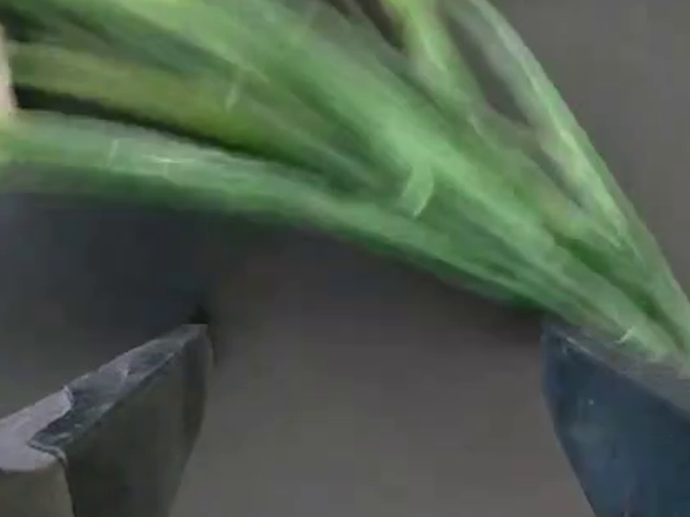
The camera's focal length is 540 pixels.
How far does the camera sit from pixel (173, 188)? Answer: It's 10.5 cm away.
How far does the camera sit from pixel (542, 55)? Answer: It's 10.3 cm away.
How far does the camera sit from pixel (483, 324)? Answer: It's 12.5 cm away.
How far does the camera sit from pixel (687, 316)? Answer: It's 12.8 cm away.
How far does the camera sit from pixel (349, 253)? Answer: It's 11.5 cm away.
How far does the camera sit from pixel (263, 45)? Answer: It's 9.3 cm away.
